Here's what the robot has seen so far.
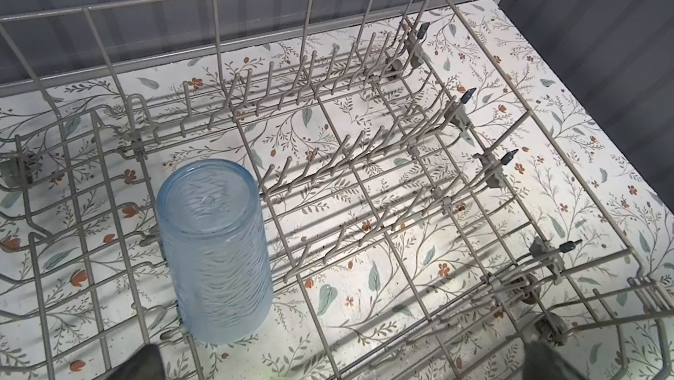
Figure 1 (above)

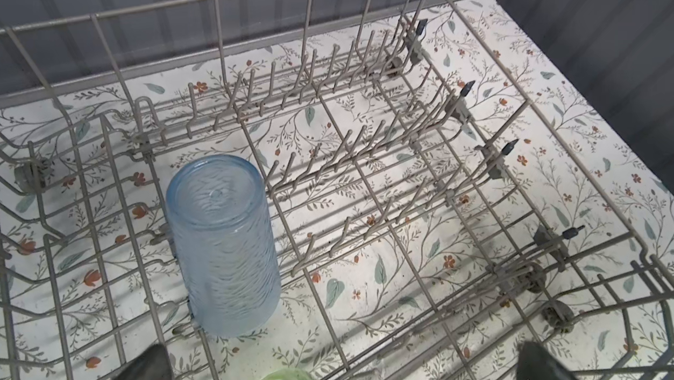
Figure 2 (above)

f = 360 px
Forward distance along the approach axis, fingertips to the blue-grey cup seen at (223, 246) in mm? About 131 mm.
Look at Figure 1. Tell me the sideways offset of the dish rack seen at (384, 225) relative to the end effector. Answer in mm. 57 mm right.
